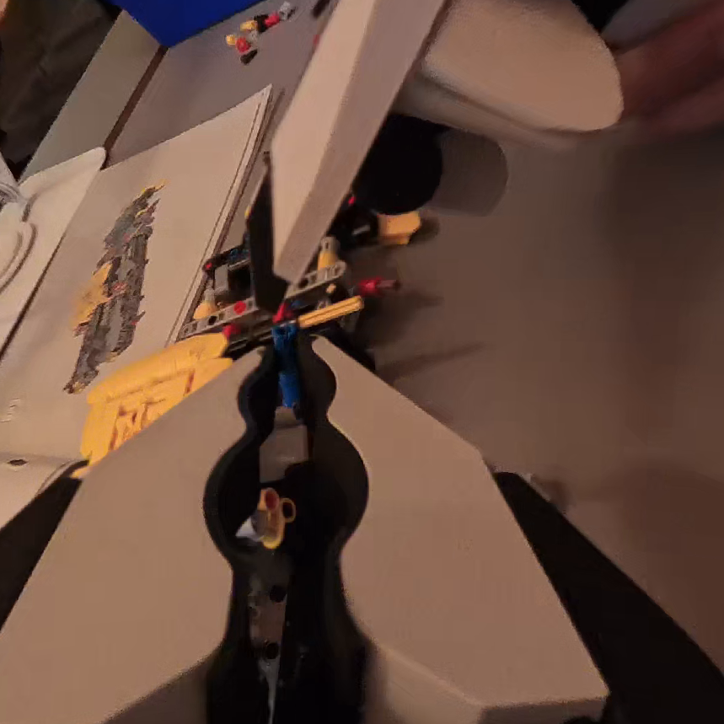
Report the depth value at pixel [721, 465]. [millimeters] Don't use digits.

One hundred seventy-five millimetres

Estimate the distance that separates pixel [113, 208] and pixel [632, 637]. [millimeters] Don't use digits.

Four hundred seventy millimetres

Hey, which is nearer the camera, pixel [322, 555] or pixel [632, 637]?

Pixel [632, 637]

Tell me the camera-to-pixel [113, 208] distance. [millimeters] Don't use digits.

Four hundred seventy-three millimetres

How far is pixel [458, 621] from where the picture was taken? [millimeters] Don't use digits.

Seventy-four millimetres

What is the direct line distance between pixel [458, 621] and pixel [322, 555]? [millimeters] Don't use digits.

One hundred forty-two millimetres

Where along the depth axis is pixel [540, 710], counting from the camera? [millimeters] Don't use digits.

Sixty-five millimetres

